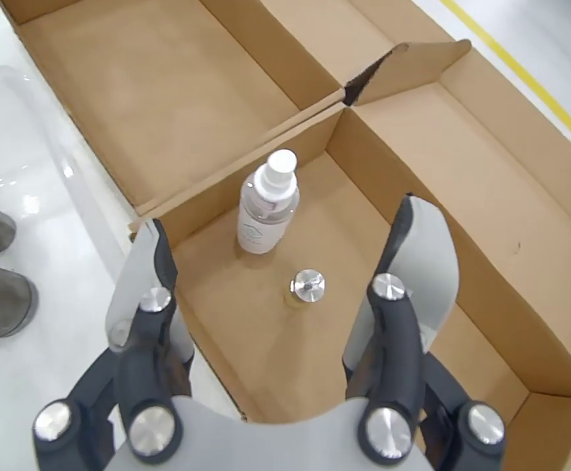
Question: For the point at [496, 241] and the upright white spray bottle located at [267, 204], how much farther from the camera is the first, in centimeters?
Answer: 7.6 cm

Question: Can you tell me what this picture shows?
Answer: An open two-fingered gripper is held over a cardboard box containing a clear bottle with a white top and a small item with a round silver top.

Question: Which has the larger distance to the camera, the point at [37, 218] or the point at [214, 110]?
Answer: The point at [214, 110]

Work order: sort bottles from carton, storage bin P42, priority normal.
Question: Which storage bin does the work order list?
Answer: The work order lists storage bin P42.

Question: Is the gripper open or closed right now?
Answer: It is open.

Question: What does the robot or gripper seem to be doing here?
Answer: Probably picking items from a cardboard box

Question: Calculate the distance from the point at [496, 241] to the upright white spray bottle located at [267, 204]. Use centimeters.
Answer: 20.8 cm

